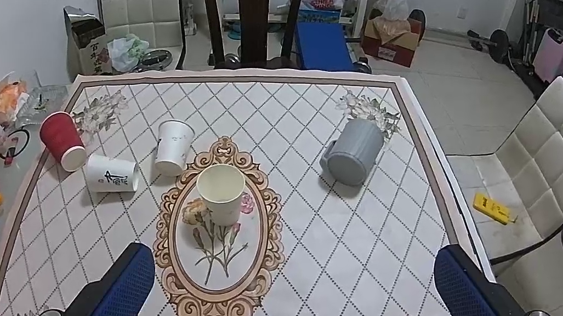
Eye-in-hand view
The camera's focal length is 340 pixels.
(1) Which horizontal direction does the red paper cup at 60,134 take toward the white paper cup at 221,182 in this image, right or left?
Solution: right
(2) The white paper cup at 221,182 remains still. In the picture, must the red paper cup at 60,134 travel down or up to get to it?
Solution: down
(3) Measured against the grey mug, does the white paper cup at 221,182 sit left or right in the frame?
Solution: left
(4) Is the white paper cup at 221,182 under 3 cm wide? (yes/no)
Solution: no
